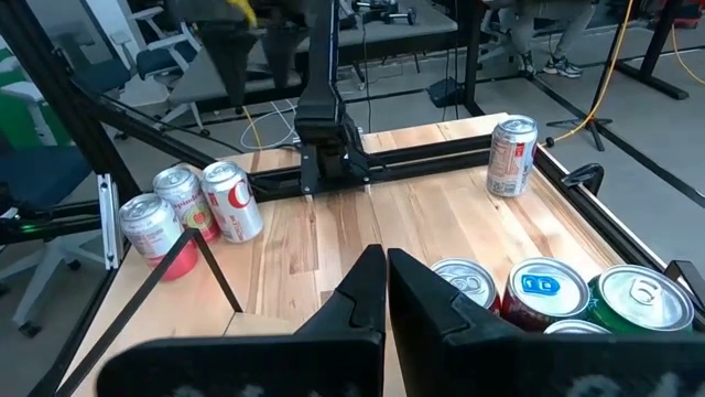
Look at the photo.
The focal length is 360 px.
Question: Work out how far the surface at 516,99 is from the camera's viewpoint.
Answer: 9.2 ft

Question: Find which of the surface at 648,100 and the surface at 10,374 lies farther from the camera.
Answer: The surface at 648,100

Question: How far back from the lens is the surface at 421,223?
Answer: 1.9 ft

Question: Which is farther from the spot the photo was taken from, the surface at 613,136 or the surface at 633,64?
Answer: The surface at 633,64

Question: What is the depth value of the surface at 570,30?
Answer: 9.1 ft

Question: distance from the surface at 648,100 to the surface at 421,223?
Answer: 9.8 ft

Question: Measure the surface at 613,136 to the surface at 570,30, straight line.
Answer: 3.4 ft

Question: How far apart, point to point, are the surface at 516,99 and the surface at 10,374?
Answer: 10.7 ft

